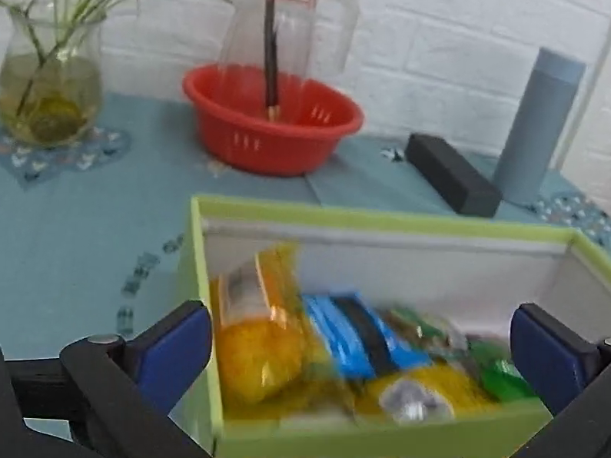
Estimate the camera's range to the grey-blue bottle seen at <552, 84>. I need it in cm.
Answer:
61.7cm.
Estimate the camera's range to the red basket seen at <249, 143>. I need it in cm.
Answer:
52.1cm.
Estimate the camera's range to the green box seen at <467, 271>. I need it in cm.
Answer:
39.3cm.
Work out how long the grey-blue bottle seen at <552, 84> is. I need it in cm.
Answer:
18.4cm.
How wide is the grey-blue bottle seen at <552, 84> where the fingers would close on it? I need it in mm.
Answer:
56mm.
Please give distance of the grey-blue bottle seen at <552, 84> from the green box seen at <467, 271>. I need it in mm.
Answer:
315mm.
